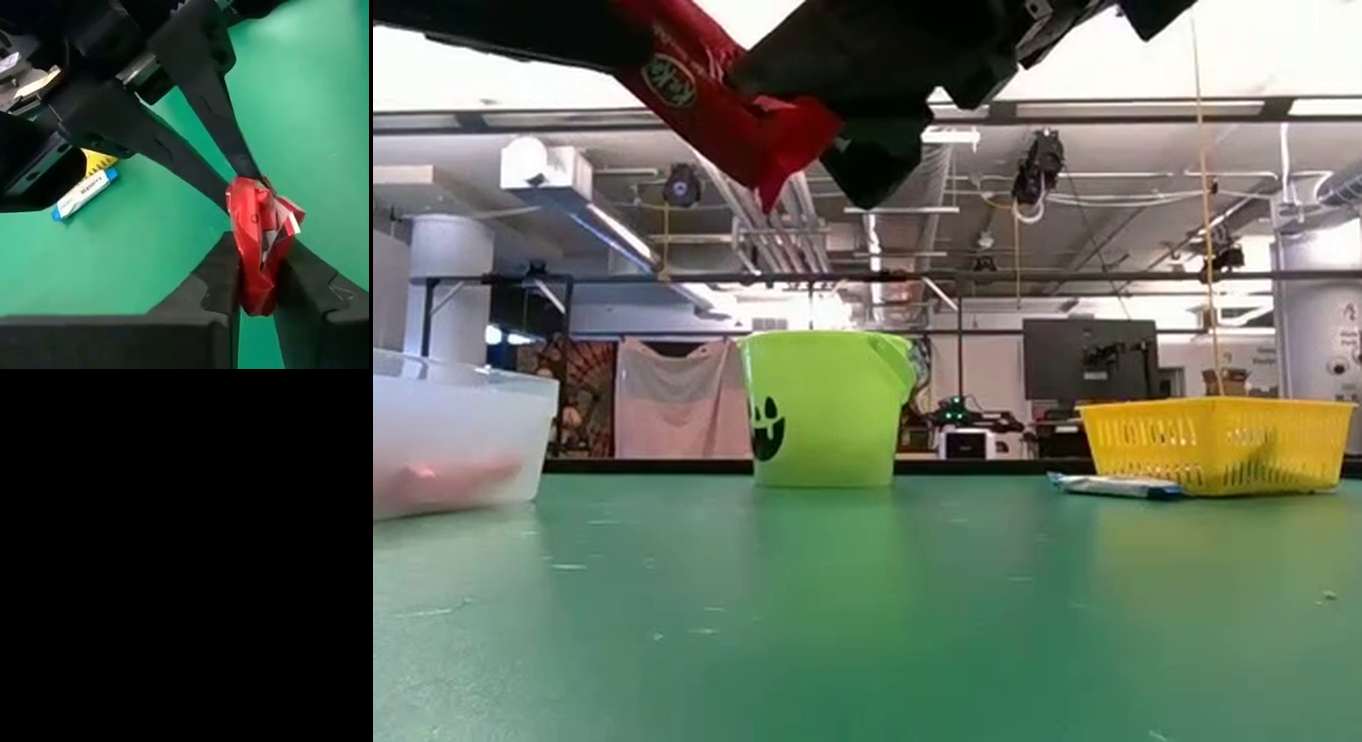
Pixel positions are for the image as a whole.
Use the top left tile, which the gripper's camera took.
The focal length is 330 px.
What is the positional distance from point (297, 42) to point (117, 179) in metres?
0.294

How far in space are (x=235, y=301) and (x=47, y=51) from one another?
0.403 feet

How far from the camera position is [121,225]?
1.210ft

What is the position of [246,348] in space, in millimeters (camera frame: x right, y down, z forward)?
(43, 115, 226)

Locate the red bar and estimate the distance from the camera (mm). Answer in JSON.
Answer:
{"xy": [254, 268], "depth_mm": 85}

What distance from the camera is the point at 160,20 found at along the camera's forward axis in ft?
0.463

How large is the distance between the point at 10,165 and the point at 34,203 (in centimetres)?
3.5

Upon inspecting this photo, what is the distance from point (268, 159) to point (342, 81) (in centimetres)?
12.3

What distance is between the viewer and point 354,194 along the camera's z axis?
255 millimetres

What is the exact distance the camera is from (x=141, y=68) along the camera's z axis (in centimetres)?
14.5

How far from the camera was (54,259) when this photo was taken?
1.274 feet

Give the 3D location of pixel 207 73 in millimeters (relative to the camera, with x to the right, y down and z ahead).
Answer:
(9, -43, 128)

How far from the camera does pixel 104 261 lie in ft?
1.137

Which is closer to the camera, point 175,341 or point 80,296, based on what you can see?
point 175,341

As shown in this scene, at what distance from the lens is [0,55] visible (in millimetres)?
4545

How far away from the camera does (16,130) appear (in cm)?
14.8

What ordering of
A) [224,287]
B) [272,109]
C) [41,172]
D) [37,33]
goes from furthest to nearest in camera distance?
[272,109], [41,172], [37,33], [224,287]

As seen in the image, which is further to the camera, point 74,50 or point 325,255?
point 325,255
